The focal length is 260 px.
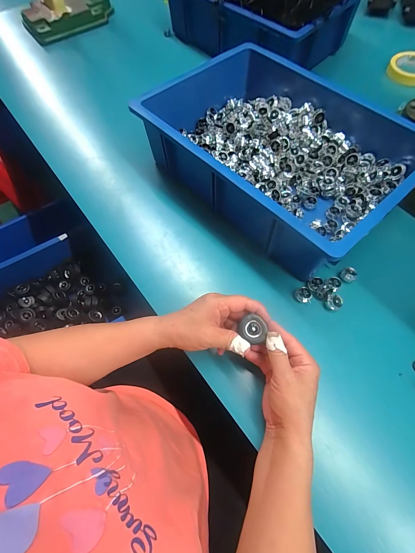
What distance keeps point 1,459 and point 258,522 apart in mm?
249

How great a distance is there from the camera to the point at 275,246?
0.414 meters

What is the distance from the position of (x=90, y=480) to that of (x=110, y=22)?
51.55 inches

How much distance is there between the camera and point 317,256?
369mm

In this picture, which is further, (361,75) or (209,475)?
(361,75)

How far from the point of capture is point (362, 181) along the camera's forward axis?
0.515m

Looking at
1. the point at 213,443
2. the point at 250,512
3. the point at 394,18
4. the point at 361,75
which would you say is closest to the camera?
the point at 250,512

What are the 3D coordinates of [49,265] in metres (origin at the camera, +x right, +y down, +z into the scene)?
(-0.426, -0.021, 0.708)

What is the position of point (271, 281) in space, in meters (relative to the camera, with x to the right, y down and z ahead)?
(0.108, 0.014, 0.434)

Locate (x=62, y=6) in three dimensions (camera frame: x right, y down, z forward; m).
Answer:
(-0.474, -0.867, 0.962)

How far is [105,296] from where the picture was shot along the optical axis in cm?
68.9

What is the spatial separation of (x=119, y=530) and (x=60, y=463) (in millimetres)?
66

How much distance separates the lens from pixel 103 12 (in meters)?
0.962

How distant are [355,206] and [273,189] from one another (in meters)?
0.153

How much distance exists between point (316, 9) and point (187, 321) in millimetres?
777

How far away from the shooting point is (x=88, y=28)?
972mm

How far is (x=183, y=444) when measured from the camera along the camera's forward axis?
0.385 m

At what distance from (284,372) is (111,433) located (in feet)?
0.639

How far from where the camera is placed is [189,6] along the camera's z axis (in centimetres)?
81.6

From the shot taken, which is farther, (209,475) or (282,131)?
(282,131)

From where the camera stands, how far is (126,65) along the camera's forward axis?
0.988 metres

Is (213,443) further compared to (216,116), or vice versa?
(216,116)

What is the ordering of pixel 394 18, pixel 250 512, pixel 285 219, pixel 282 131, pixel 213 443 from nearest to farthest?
pixel 250 512, pixel 285 219, pixel 213 443, pixel 282 131, pixel 394 18
